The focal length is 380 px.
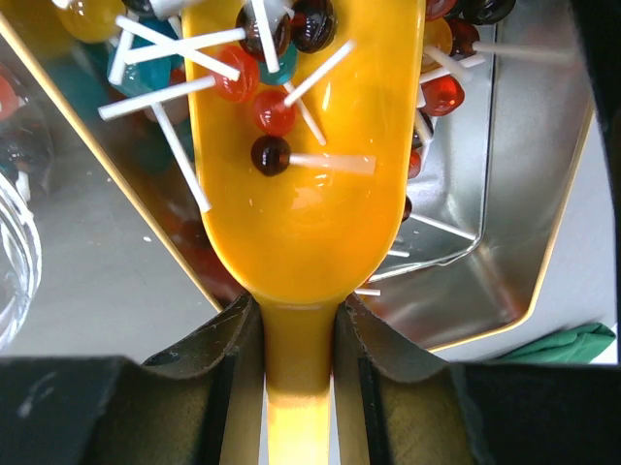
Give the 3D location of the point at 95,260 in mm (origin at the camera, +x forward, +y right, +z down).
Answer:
(154, -87, 10)

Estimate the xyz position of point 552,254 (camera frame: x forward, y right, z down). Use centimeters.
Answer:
(30.2, 19.4, 1.5)

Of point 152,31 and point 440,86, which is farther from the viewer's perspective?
point 440,86

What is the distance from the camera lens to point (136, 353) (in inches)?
7.68

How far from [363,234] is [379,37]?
0.056m

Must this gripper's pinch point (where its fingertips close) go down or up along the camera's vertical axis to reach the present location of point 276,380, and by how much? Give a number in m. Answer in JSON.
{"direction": "down", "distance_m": 0.024}

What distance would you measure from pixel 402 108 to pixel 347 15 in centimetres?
3.1

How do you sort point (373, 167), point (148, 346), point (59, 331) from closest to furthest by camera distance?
point (373, 167)
point (59, 331)
point (148, 346)

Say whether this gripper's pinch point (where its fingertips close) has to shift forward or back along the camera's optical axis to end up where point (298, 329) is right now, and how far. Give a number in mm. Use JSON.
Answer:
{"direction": "back", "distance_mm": 40}

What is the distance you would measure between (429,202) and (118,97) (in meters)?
0.154

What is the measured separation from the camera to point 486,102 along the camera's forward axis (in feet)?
0.577

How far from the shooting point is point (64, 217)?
0.138 meters

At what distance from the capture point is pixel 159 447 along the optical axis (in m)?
0.045

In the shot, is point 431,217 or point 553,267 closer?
point 431,217

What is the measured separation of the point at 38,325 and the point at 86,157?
0.280 feet

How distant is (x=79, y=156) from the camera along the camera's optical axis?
0.127m

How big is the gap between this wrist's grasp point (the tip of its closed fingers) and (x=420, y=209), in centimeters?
9.1

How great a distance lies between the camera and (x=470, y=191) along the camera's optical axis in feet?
0.688

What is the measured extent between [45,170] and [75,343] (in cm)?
9.1

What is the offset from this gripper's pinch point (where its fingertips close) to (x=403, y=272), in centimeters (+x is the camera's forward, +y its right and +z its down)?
(7.6, 5.9, 0.2)

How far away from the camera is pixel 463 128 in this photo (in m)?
0.181

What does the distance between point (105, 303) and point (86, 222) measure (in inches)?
1.77

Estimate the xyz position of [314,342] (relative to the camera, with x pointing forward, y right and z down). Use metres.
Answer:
(0.111, 0.001, 0.031)

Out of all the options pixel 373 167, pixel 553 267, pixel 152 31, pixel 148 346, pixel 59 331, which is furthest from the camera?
pixel 553 267

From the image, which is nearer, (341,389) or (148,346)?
(341,389)

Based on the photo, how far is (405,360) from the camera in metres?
0.074

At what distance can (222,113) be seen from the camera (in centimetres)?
11.2
